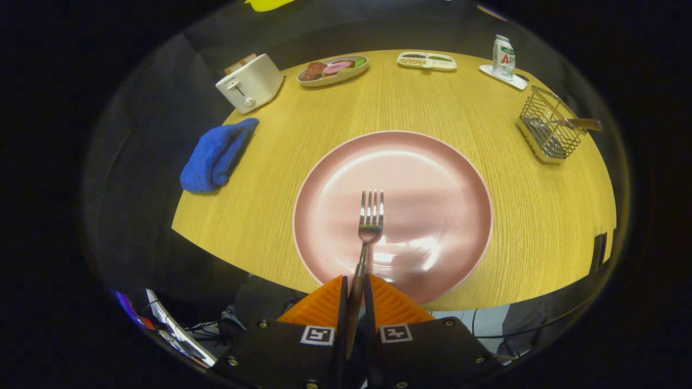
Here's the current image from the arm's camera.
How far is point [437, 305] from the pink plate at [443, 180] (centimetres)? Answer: 15.1
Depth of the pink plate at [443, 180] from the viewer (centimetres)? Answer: 18.5
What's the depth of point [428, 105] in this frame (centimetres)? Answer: 25.9
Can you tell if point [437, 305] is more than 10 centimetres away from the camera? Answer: Yes
